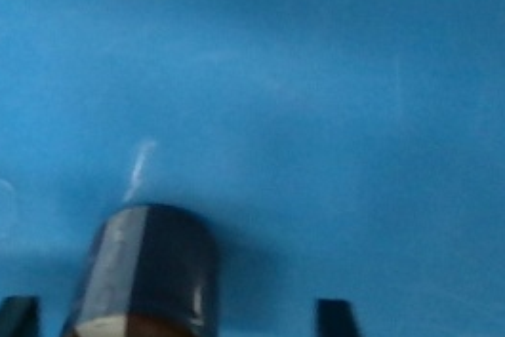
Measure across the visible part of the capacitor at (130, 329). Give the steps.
Physical span ≈ 2.8 cm
Edges: (63, 329), (216, 329)
Span in pixels = 216 − 63 = 153 px
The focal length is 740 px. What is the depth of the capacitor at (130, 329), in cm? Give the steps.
Distance = focal length × physical span / span in pixels = 740 × 2.8 / 153 = 13.5 cm
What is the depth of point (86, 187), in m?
0.162
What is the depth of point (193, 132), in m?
0.158
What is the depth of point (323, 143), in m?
0.159
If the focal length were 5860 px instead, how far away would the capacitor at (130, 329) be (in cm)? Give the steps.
Distance = focal length × physical span / span in pixels = 5860 × 2.8 / 153 = 107.2 cm
